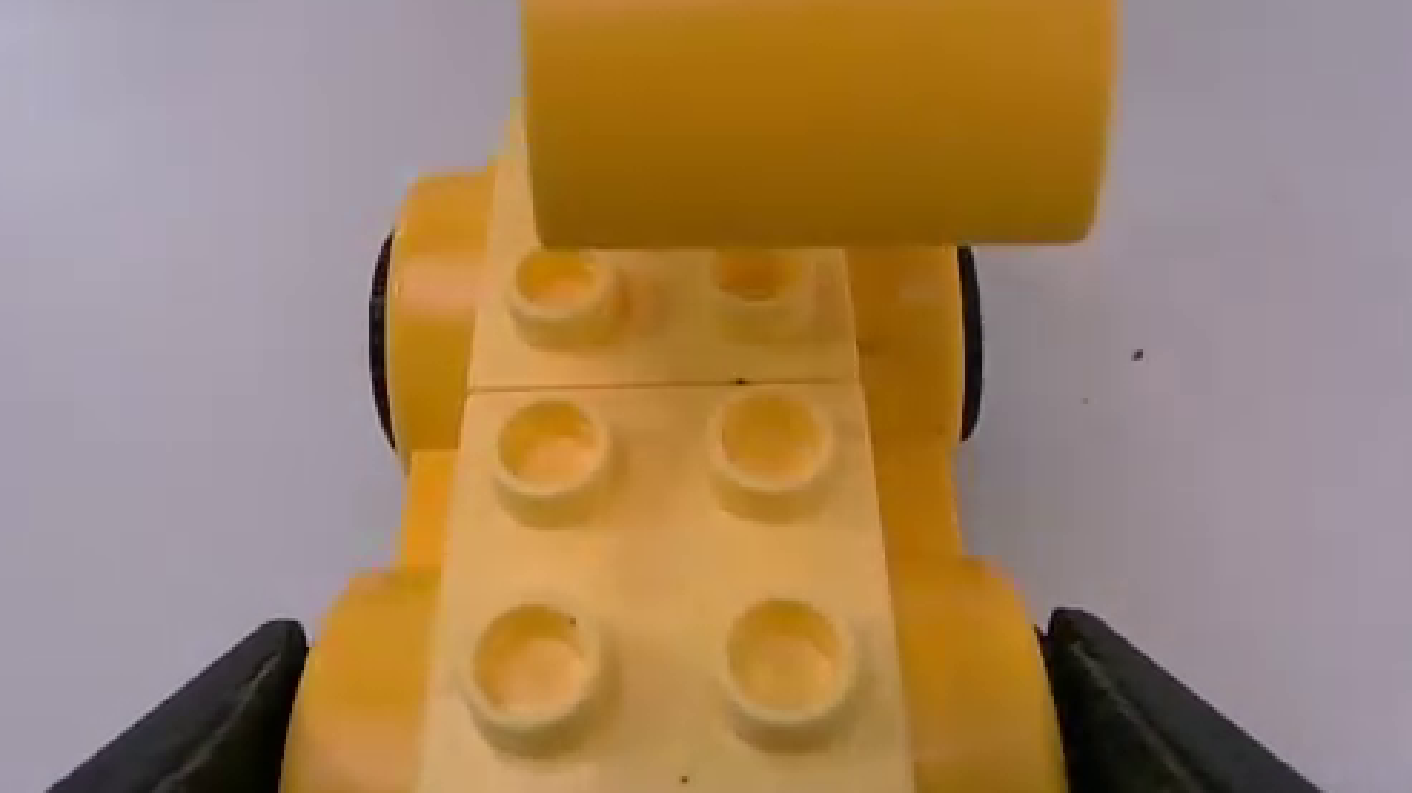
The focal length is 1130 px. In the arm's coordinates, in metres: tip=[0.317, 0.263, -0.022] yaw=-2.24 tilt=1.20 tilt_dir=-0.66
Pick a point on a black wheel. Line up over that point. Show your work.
Black wheel: at (972, 322)
Where the gripper would land: (681, 682)
Offset right in the image ≈ 0.030 m
Offset up in the image ≈ 0.036 m
Image right, in the arm's axes = (cos(yaw), sin(yaw)) = (cos(-2.24), sin(-2.24)) = (-0.620, -0.784)
Image up, in the arm's axes = (-sin(yaw), cos(yaw)) = (0.784, -0.620)
Move = offset right · image right + offset up · image up = 0.030 · (-0.620, -0.784) + 0.036 · (0.784, -0.620) = (0.010, -0.046) m
Goal = tip + move = (0.317, 0.263) + (0.010, -0.046) = (0.327, 0.217) m
Distance to move = √(0.010² + (-0.046)²) = 0.047 m
Lined up before moving (within 0.02 m)? 0.047 ≥ 0.02, so no
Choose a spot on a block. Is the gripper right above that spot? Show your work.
Block: at (665, 757)
Where the gripper would land: (681, 682)
Offset right in the image ≈ 0.000 m
Offset up in the image ≈ -0.013 m
Image right, in the arm's axes = (cos(yaw), sin(yaw)) = (cos(-2.24), sin(-2.24)) = (-0.620, -0.784)
Image up, in the arm's axes = (-sin(yaw), cos(yaw)) = (0.784, -0.620)
Move = offset right · image right + offset up · image up = 0.000 · (-0.620, -0.784) + (-0.013) · (0.784, -0.620) = (-0.010, 0.008) m
Goal = tip + move = (0.317, 0.263) + (-0.010, 0.008) = (0.307, 0.271) m
Distance to move = √((-0.010)² + 0.008²) = 0.013 m
Lined up (within 0.02 m)? 0.013 < 0.02, so yes
